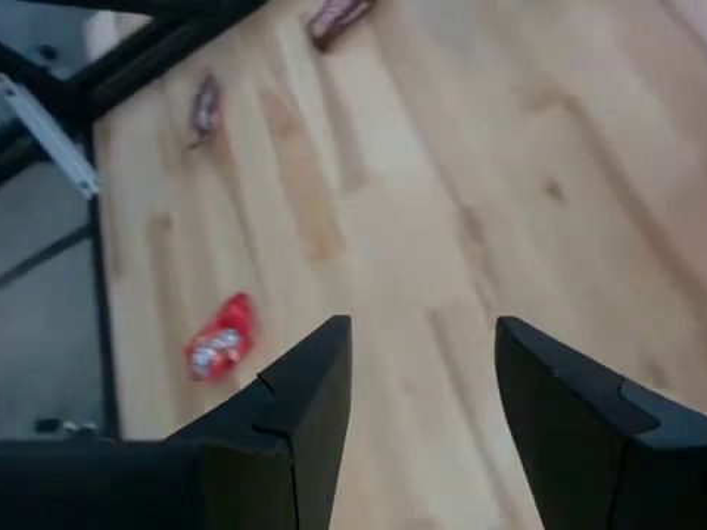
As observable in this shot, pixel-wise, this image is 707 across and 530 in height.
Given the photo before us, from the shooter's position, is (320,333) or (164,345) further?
(164,345)

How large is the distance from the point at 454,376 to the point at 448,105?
23.0cm

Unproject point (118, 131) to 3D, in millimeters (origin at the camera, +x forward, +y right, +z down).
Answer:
(618, -291, -166)

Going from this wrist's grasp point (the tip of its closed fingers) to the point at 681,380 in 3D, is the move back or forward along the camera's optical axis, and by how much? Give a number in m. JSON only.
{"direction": "forward", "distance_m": 0.177}

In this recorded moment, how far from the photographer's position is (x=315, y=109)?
1.576ft

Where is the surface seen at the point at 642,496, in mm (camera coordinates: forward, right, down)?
(53, 34, 27)

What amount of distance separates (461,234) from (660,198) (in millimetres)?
143

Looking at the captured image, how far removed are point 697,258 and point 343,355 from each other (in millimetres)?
307

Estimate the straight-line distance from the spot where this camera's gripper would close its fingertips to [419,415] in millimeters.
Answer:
266

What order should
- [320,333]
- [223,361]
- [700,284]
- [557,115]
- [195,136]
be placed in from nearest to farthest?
[320,333], [700,284], [557,115], [223,361], [195,136]

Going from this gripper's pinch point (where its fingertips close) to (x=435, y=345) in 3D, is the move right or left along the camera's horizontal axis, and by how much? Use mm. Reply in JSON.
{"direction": "right", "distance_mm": 43}

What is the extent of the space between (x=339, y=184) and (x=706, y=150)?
288mm

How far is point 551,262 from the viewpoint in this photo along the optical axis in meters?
0.340

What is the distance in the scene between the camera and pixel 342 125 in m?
0.460

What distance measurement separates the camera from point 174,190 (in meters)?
0.540

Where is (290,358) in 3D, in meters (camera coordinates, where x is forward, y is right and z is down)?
(0.086, -0.011, 0.016)

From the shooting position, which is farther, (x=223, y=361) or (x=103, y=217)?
(x=103, y=217)

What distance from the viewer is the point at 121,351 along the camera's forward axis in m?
0.511

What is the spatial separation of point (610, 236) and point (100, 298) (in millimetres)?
510

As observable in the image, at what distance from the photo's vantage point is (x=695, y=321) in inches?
11.41

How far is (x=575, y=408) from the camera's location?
0.222 ft

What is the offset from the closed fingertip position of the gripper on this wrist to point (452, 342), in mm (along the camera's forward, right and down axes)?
(250, 56, 40)

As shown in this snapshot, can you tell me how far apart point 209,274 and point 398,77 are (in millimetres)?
262

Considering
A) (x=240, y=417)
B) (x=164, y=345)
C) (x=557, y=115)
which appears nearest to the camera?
(x=240, y=417)

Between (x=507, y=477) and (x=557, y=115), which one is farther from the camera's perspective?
(x=557, y=115)

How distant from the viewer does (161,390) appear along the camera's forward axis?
1.548 ft

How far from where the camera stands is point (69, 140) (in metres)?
0.605
